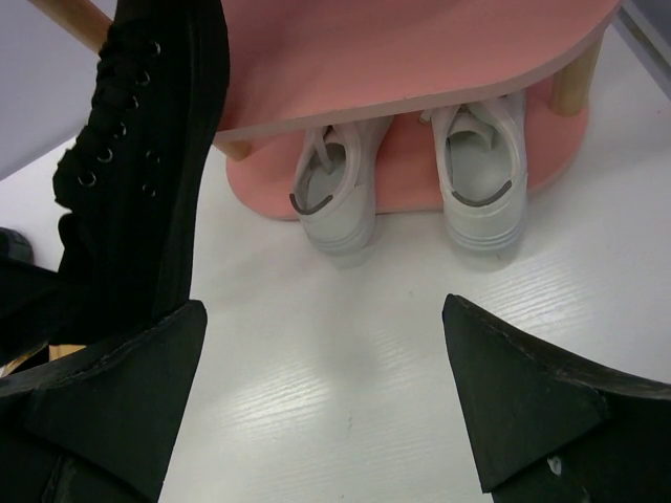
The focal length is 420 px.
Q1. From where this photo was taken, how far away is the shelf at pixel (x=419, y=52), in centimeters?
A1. 25 centimeters.

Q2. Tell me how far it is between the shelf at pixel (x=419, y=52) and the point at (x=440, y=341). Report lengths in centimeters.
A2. 25 centimeters.

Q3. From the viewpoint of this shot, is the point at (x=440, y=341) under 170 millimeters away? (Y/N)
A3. N.

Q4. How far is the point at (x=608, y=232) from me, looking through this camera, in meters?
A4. 0.36 meters.

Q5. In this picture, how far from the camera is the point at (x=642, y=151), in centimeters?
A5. 37 centimeters.

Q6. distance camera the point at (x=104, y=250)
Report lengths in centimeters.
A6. 24 centimeters.

